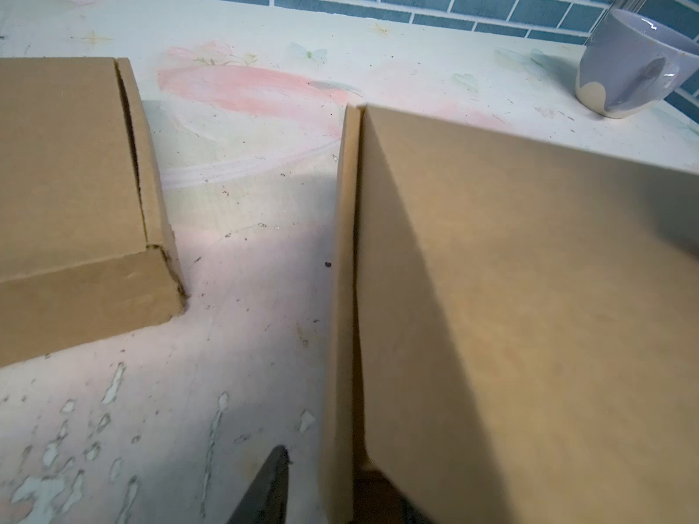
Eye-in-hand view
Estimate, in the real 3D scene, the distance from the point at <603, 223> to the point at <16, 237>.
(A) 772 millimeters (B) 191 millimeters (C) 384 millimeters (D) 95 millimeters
(B)
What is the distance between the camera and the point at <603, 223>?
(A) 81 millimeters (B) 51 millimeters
(A)
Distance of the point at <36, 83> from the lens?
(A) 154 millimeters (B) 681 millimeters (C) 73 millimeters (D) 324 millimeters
(A)
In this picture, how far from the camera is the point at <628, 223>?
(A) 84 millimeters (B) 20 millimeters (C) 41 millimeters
(A)
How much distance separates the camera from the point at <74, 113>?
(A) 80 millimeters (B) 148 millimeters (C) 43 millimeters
(B)
